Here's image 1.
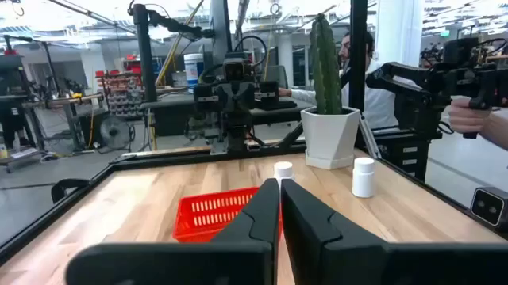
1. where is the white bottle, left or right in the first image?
right
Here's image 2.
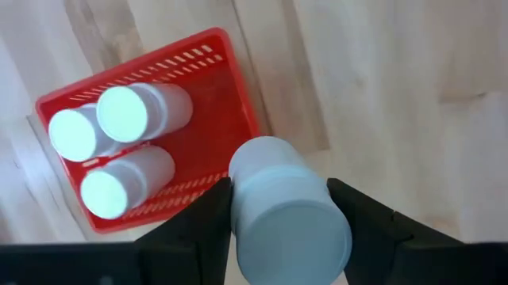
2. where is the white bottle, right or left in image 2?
left
